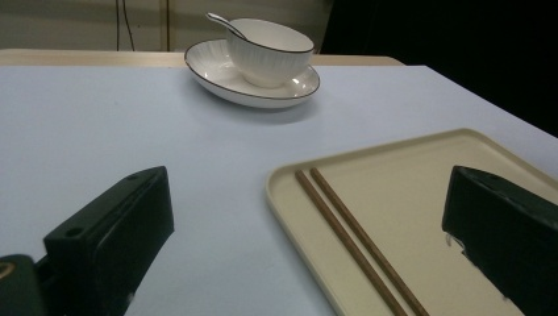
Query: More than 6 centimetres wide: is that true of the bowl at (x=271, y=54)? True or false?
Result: True
